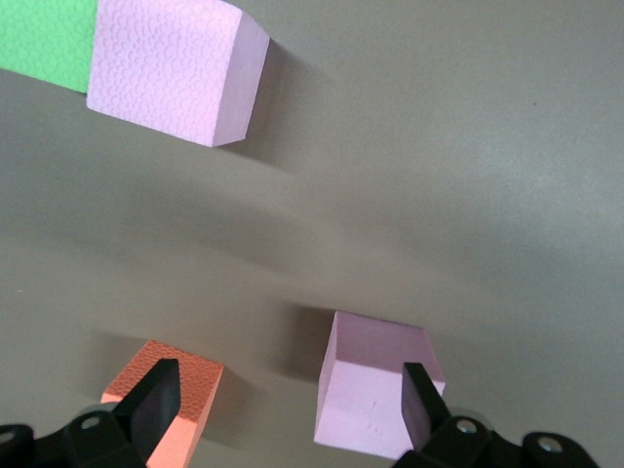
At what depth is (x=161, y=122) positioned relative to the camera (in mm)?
172

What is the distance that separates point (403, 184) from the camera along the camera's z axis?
236 mm

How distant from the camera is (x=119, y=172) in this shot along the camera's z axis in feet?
0.798

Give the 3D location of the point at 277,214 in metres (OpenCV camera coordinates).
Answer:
(-0.024, -0.016, 0.246)

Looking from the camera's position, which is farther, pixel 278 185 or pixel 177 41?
pixel 278 185

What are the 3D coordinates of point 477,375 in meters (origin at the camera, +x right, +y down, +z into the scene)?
(0.118, 0.100, 0.273)

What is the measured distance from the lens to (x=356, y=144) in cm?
23.1

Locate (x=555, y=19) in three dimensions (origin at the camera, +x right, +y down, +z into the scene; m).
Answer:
(0.132, -0.120, 0.206)

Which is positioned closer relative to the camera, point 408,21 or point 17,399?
point 408,21

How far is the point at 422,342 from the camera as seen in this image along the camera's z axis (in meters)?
0.247

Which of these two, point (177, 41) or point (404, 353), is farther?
point (404, 353)

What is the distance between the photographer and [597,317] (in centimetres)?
25.5

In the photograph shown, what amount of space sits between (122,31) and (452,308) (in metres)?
0.245

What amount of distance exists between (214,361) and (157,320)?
52mm

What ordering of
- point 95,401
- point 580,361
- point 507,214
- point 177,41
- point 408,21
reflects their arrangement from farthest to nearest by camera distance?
1. point 95,401
2. point 580,361
3. point 507,214
4. point 408,21
5. point 177,41

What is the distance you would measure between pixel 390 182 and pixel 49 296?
25.6 centimetres

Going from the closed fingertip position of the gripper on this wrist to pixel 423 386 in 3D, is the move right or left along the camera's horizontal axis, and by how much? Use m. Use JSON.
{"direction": "right", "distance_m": 0.047}

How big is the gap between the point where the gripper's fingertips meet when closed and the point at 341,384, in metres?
0.058

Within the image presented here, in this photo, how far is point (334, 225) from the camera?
0.807 ft

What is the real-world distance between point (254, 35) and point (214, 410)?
265mm

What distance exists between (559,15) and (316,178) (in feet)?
0.527

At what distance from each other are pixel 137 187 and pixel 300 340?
0.500 ft

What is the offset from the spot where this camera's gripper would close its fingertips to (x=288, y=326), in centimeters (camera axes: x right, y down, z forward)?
(-0.9, 0.0, 10.5)

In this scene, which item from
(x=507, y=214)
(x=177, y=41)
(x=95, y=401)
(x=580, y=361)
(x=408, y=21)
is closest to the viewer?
(x=177, y=41)

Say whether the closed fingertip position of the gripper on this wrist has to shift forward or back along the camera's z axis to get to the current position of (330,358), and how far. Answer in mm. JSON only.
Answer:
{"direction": "forward", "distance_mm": 71}

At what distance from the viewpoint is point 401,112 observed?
22.4 centimetres

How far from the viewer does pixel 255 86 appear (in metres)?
0.219
